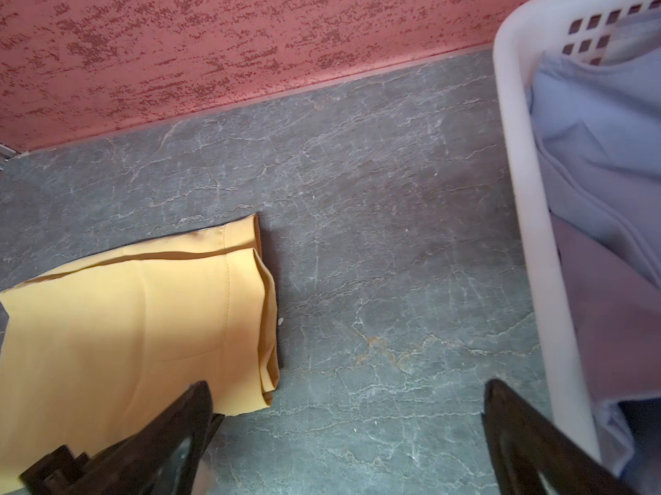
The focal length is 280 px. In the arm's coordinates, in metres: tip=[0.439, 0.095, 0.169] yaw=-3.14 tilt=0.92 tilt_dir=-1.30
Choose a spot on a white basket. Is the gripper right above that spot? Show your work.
White basket: pixel (555, 26)
Going straight down, the gripper lands at: (401, 381)
Gap right in the picture: about 0.130 m
Gap up in the picture: about 0.201 m
Picture right, in the arm's axes = (cos(yaw), sin(yaw)) = (cos(-3.14), sin(-3.14)) = (-1.000, -0.002)
Picture up, in the arm's axes = (-sin(yaw), cos(yaw)) = (0.002, -1.000)
Move = gap right * picture right + gap up * picture up = 0.130 * (-1.000, -0.002) + 0.201 * (0.002, -1.000) = (-0.130, -0.201) m
Target = tip + move = (0.439, 0.095) + (-0.130, -0.201) = (0.309, -0.106) m
Distance to move = sqrt((-0.130)^2 + (-0.201)^2) = 0.239 m
Lined up (within 0.02 m)? 0.239 >= 0.02, so no
